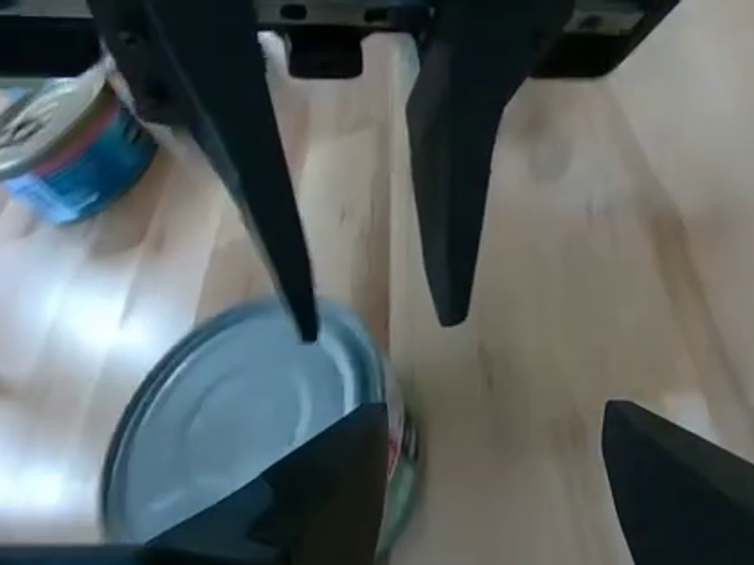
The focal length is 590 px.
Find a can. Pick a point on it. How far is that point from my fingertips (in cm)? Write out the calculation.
Where the fingertips would meet: at (504, 431), depth ~ 11.0 cm
Can: at (63, 146), depth ~ 28.8 cm
Forward = object depth - fingertip depth = 28.8 - 11.0 = 17.8 cm
Right of the fingertips ~ -20.3 cm
Down from the fingertips ~ -11.0 cm
Straight-line distance = sqrt(forward**2 + right**2 + down**2) = sqrt(17.8**2 + (-20.3)**2 + (-11.0)**2) = 29.2 cm
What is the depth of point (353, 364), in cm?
15.4
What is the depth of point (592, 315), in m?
0.176
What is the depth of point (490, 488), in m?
0.157
